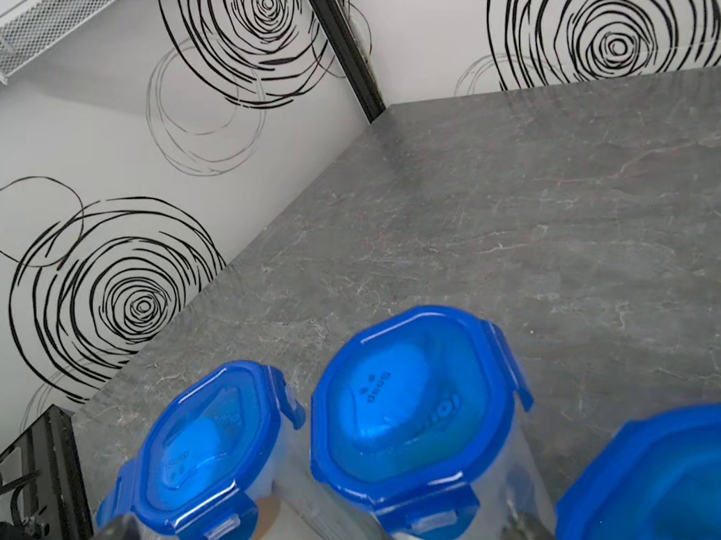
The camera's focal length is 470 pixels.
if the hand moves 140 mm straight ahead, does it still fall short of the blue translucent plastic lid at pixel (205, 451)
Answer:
no
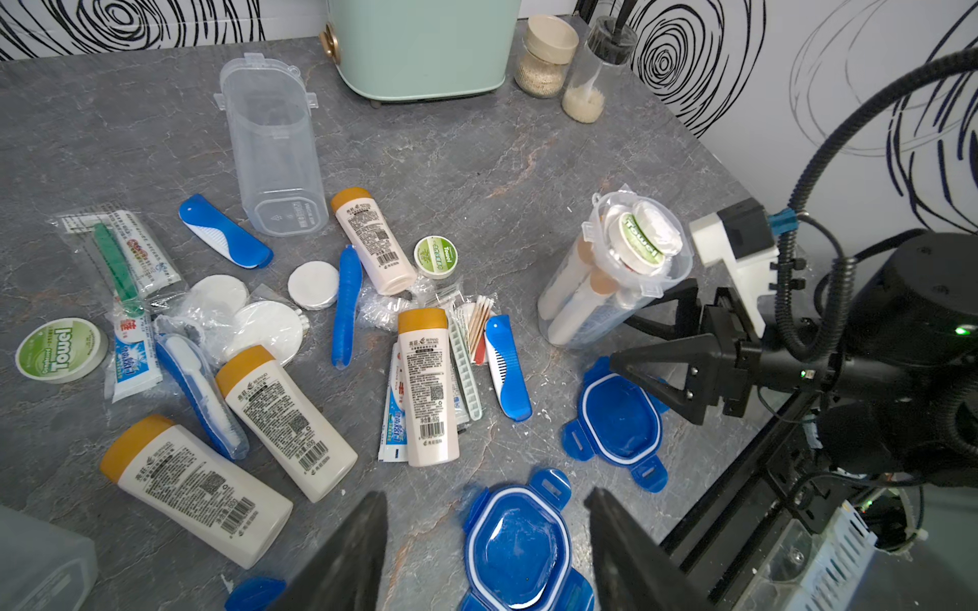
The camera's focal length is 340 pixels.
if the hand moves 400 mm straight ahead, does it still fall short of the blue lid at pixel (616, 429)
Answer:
no
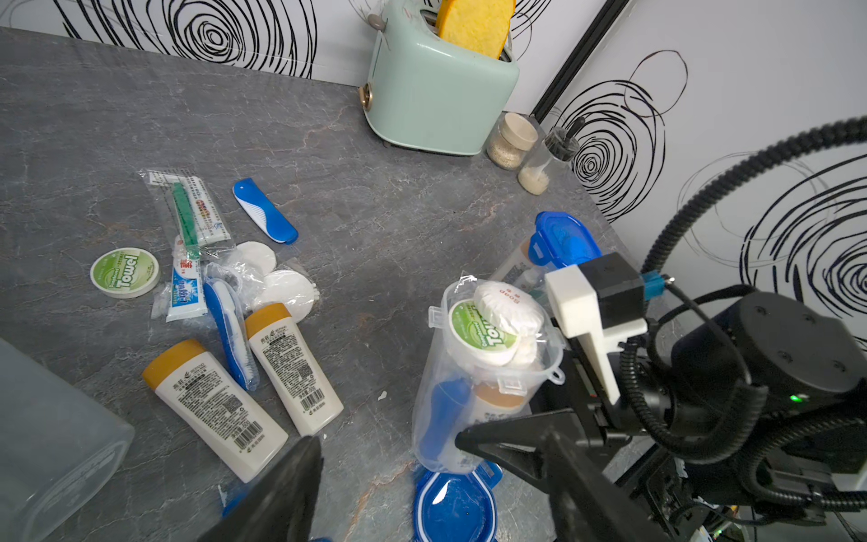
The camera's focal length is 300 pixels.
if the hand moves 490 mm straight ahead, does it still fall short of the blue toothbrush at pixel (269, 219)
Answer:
no
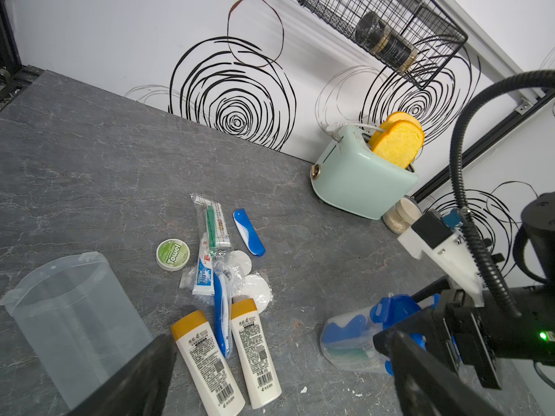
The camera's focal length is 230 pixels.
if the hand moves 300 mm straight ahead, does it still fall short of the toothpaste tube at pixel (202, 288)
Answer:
no
